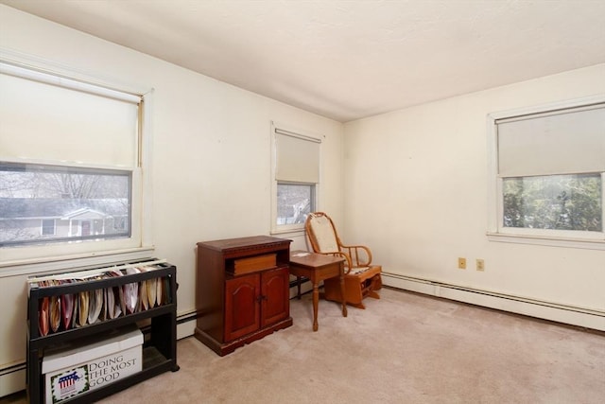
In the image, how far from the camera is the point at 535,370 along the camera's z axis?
1945mm

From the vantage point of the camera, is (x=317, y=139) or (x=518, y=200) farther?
(x=317, y=139)

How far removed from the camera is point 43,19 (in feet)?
6.00

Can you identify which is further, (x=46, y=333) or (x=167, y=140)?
(x=167, y=140)

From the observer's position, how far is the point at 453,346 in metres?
2.26

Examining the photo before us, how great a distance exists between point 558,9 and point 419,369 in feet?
8.17

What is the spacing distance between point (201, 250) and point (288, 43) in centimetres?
180

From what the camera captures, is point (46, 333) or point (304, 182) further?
point (304, 182)

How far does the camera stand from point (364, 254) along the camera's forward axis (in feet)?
13.2

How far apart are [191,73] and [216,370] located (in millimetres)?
2431

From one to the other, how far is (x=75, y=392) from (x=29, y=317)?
514 millimetres

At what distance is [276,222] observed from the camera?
3.30m

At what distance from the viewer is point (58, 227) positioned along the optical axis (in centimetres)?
192

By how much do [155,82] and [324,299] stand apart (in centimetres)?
277

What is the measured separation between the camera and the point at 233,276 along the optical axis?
7.40ft

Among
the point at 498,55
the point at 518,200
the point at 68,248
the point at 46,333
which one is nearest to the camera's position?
the point at 46,333

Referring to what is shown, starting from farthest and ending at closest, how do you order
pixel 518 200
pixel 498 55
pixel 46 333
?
pixel 518 200, pixel 498 55, pixel 46 333

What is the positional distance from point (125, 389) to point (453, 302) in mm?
3167

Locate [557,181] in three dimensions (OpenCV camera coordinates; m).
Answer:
(2.47, -0.20, 2.73)

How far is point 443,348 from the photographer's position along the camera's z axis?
2229 millimetres

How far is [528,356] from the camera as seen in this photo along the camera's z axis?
2.11m

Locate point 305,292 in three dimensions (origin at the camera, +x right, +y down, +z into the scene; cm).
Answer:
(4, 115, 357)

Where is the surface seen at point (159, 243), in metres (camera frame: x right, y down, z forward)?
(-1.18, 0.34, 2.33)
